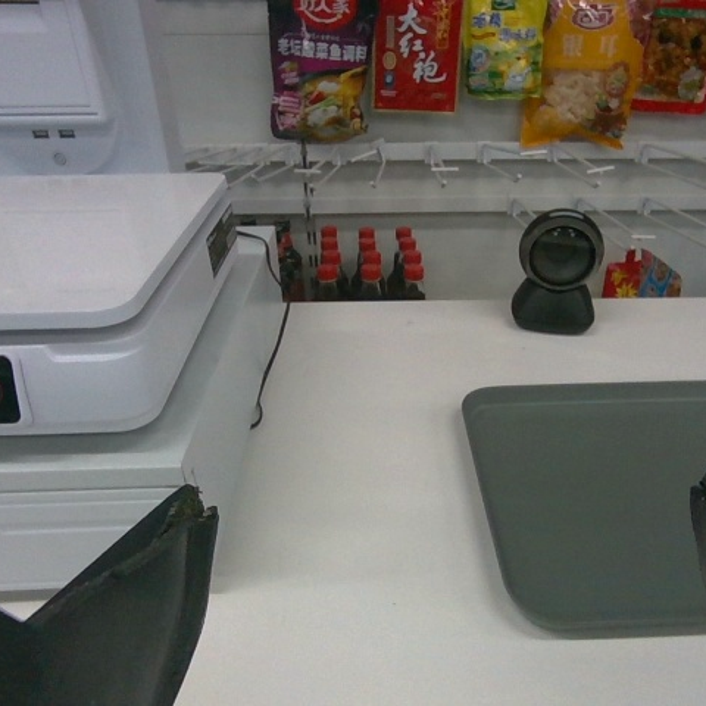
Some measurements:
fingertip-to-cash register @ (x=62, y=325) lateral offset: 6.6 inches left
remaining stroke from fingertips to the cash register @ (x=62, y=325): 7.2 inches
